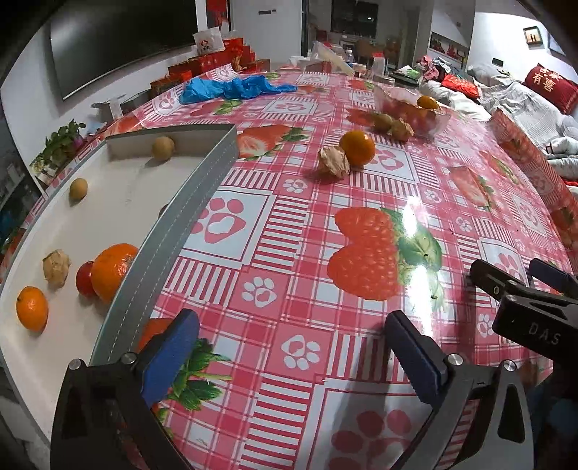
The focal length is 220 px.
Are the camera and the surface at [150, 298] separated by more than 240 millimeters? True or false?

False.

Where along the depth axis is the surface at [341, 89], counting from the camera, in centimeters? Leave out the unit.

38.2

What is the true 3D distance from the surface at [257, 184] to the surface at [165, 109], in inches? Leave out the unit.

12.4

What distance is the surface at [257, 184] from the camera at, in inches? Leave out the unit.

7.1

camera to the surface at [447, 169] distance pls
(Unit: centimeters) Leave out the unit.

21.2

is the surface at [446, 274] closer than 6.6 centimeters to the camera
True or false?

False.

